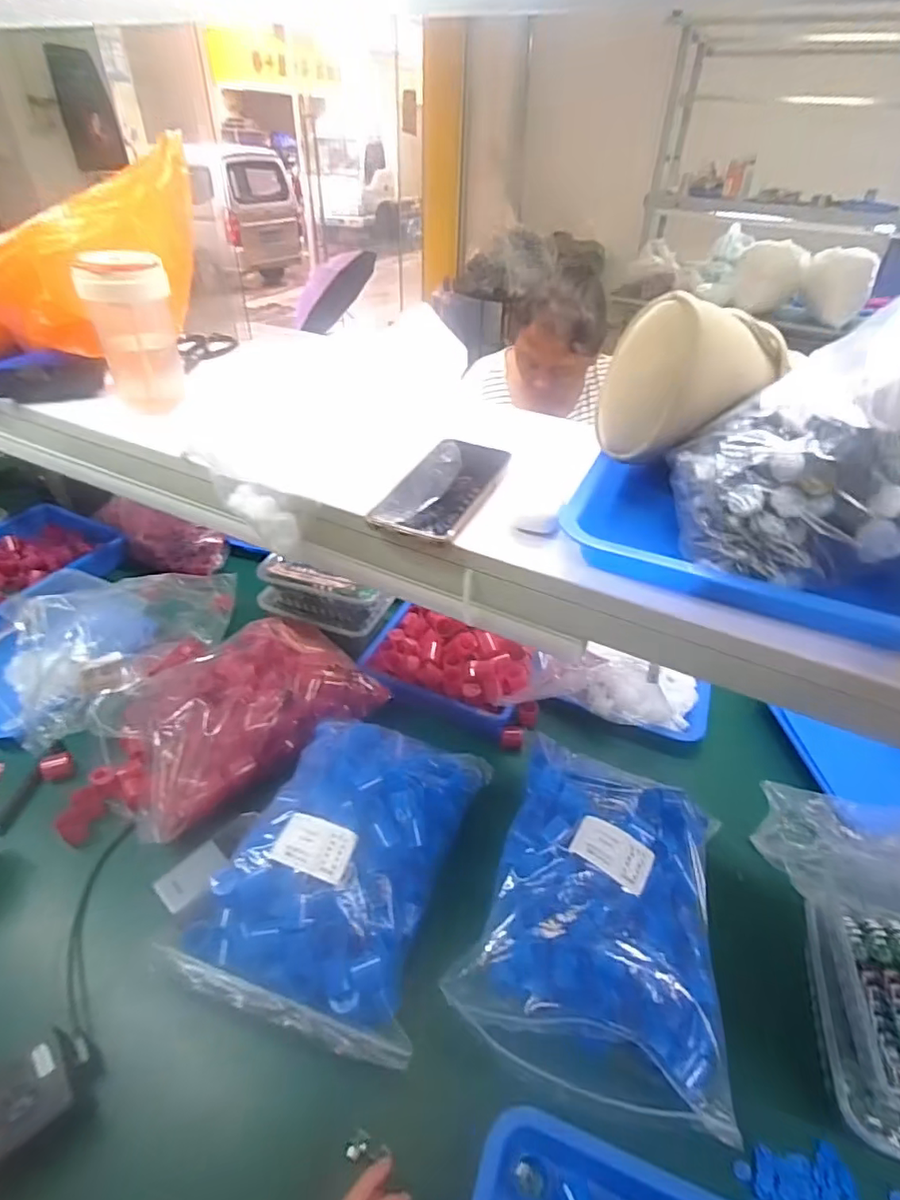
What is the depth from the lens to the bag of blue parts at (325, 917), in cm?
62.5
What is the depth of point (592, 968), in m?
0.549
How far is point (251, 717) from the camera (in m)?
0.741
